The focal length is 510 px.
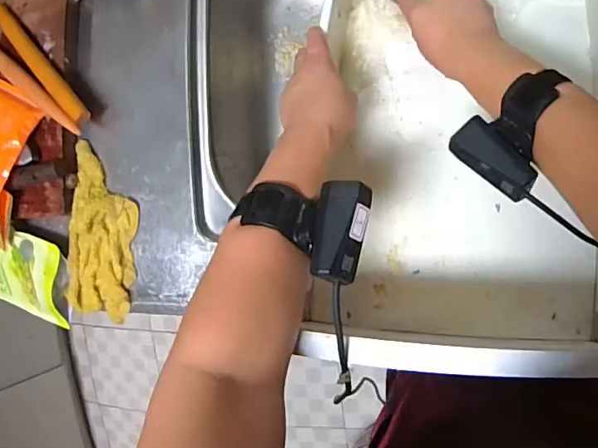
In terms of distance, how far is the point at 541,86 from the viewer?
340 millimetres

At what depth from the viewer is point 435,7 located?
431 millimetres

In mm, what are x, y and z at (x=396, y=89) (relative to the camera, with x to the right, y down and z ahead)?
(105, -146, 538)

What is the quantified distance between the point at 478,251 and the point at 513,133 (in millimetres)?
157

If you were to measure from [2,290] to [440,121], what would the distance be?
2.247ft

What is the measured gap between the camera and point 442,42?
0.425m

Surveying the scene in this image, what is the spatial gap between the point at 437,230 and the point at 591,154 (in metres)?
0.198

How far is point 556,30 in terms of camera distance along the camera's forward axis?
49.2cm

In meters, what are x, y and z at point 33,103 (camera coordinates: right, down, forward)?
(-0.361, -0.145, 0.608)

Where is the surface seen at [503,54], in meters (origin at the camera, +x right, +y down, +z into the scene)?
(0.173, -0.143, 0.396)

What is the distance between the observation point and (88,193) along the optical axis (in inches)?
24.36

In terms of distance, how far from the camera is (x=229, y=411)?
0.280 m

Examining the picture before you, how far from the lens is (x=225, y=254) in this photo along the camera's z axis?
0.351 metres

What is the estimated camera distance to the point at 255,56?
72.5 cm

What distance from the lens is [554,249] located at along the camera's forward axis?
460mm
